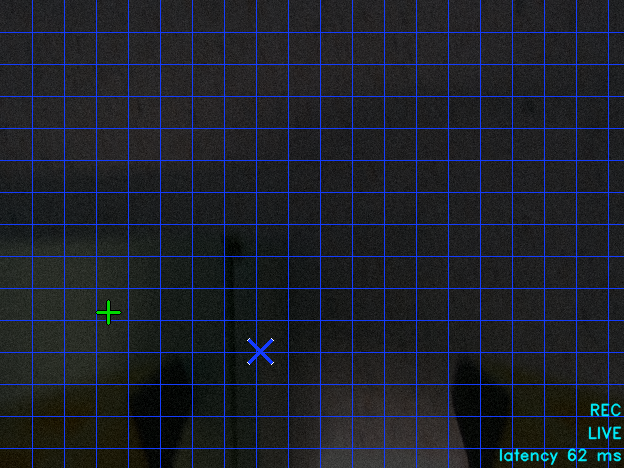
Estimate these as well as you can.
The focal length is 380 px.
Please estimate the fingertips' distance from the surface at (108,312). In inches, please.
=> 2.4
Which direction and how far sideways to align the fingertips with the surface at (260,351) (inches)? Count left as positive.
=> +0.6
